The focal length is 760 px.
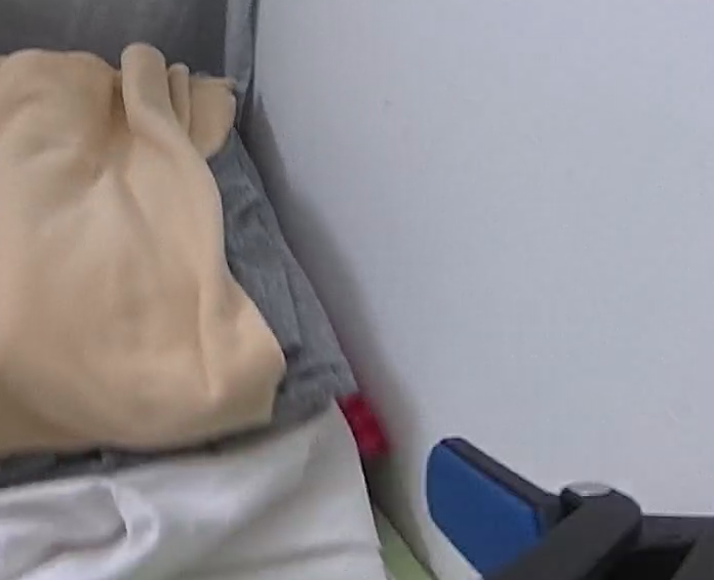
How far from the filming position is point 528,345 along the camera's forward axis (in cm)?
29.6

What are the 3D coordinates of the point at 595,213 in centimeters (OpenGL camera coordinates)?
(8.4, 2.5, -25.6)

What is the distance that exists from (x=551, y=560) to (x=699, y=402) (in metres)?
0.170

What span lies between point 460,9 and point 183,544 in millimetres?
239

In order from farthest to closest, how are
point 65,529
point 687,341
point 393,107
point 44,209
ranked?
point 393,107, point 44,209, point 65,529, point 687,341

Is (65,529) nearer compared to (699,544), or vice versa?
(699,544)

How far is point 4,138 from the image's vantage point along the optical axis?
0.326 metres

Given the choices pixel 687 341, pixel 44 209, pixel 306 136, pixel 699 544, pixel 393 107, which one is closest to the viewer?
pixel 699 544

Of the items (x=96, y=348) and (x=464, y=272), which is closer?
(x=96, y=348)

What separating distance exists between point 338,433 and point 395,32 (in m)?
0.181

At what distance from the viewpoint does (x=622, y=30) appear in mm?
227

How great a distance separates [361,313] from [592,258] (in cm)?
16.5

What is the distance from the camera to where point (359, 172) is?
1.267 feet

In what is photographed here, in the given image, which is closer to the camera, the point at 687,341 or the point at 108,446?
the point at 687,341

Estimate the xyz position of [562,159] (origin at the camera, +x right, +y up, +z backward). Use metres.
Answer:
(0.075, 0.045, -0.264)

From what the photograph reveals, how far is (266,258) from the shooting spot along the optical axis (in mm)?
332

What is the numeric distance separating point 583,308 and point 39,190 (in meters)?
0.234

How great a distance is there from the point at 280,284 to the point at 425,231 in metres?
0.071

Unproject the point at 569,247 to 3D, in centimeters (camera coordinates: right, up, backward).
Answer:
(7.8, 1.5, -27.0)

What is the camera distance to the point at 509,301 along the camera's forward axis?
303mm

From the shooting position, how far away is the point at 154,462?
287mm

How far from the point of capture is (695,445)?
22.5 centimetres

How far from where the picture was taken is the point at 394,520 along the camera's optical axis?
38.2 centimetres
